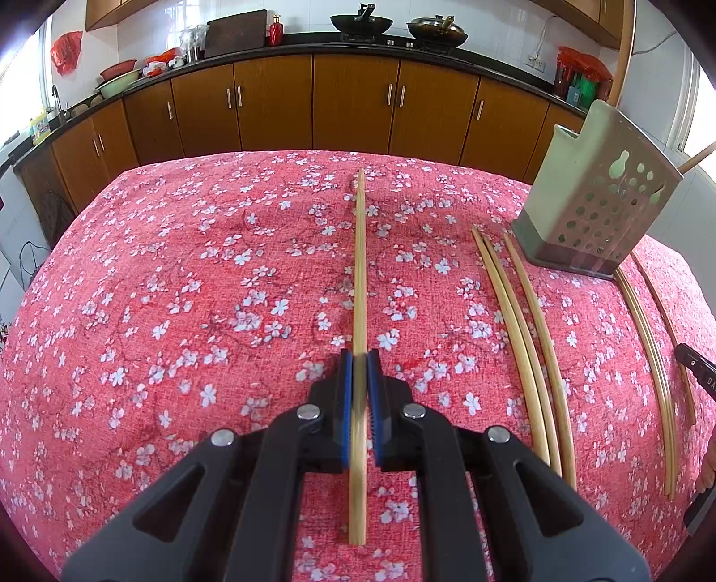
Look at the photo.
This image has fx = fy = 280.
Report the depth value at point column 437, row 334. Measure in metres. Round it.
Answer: 0.14 metres.
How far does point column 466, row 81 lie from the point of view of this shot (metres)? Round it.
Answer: 0.91 metres.
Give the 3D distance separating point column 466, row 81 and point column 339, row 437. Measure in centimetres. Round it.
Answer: 141 centimetres.
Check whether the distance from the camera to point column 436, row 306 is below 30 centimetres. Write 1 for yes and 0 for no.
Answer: 1
